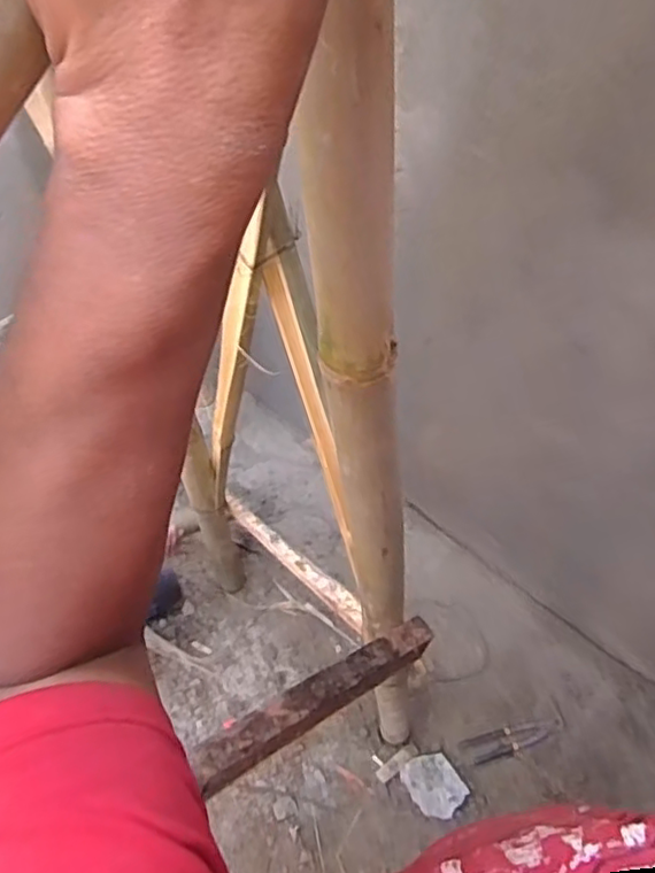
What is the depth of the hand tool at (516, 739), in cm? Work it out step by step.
Edges: (458, 756), (562, 724)
True size parallel to the image plane: about 23.0 cm
Size in pixels = sqrt((562 - 458)^2 + (756 - 724)^2) = 109 px
Focal length: about 710 px
Distance = focal length * true size / size in pixels = 710 * 23.0 / 109 = 149.8 cm
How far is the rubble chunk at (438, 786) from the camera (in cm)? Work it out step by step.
Edges: (411, 758), (454, 816)
True size parallel to the image plane: about 14.7 cm
Size in pixels = sqrt((454 - 411)^2 + (816 - 758)^2) = 72 px
Distance = focal length * true size / size in pixels = 710 * 14.7 / 72 = 145.0 cm
